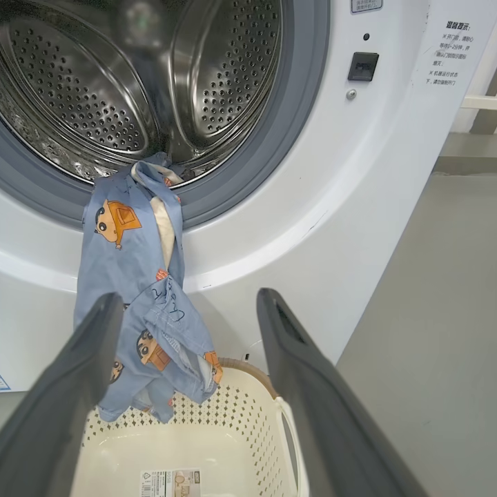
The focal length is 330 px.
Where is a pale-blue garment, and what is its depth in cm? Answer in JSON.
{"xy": [121, 252], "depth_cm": 32.0}
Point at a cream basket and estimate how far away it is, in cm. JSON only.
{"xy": [223, 435], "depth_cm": 45.4}
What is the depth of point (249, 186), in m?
0.324
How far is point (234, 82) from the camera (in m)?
0.528
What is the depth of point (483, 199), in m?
1.016
